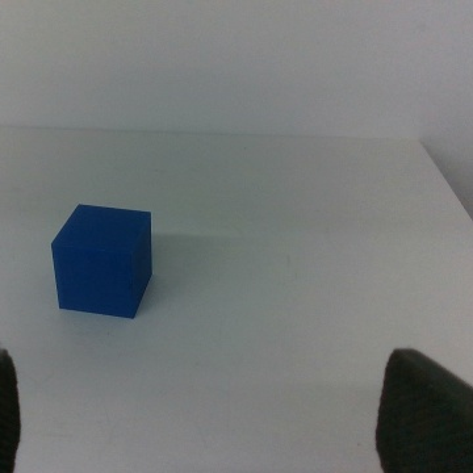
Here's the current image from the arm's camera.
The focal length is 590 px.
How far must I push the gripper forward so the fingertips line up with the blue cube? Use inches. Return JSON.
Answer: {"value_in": 9.0}
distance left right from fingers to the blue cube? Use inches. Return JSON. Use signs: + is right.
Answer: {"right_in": -1.9}
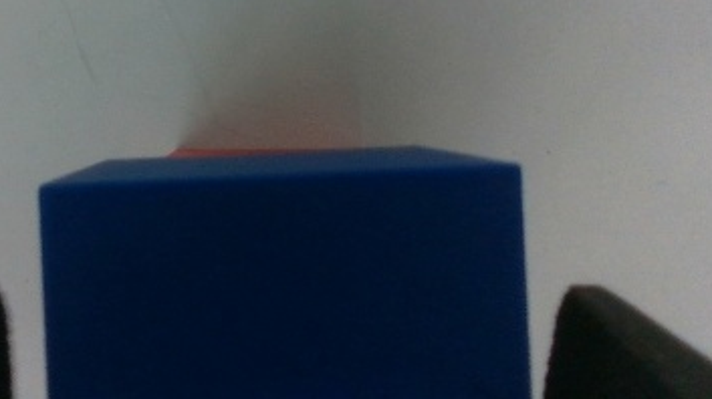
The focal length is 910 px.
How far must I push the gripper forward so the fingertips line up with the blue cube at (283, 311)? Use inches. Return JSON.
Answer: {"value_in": 0.4}
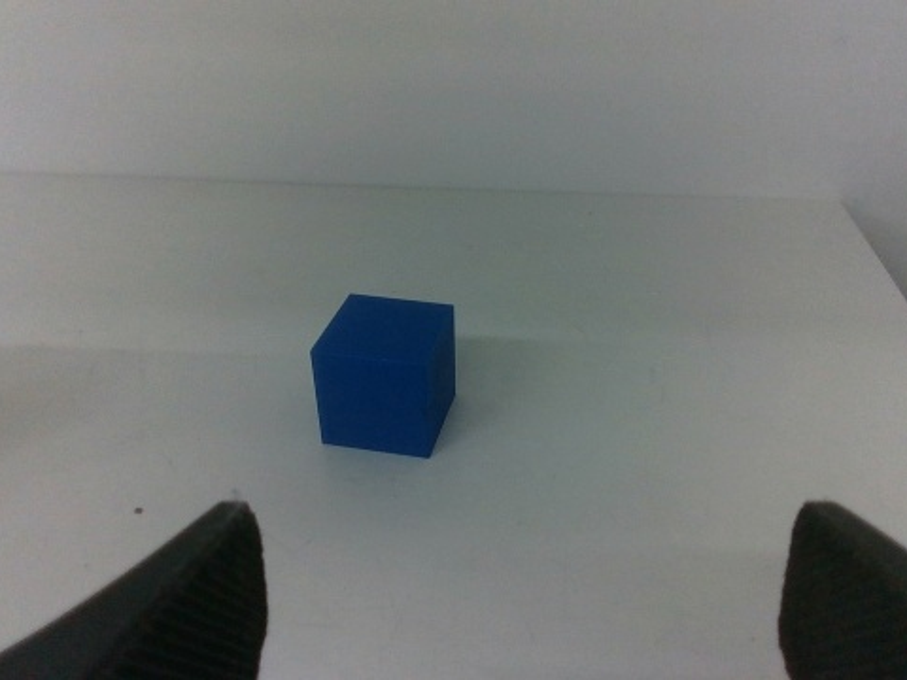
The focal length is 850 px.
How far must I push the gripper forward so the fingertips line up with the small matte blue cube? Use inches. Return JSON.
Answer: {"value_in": 9.0}
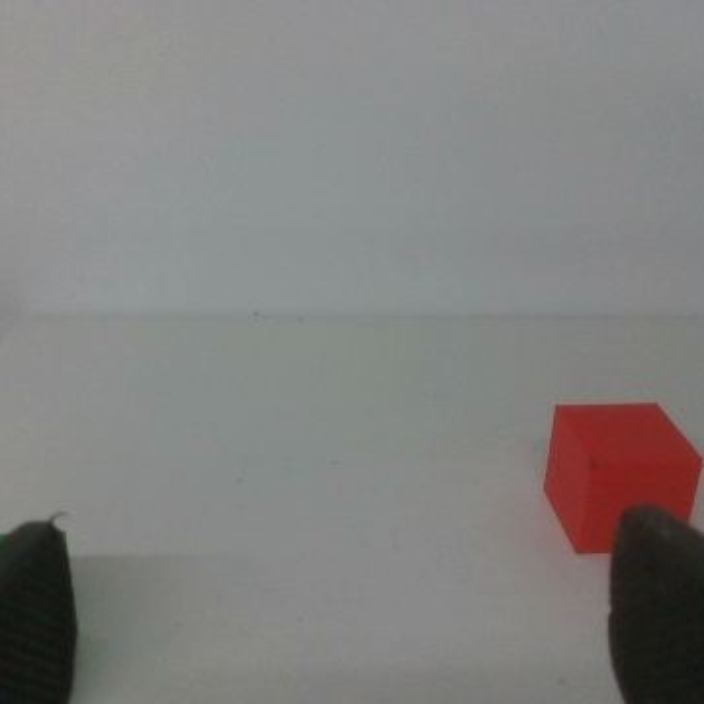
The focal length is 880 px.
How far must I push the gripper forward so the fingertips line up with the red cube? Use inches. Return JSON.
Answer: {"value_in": 10.0}
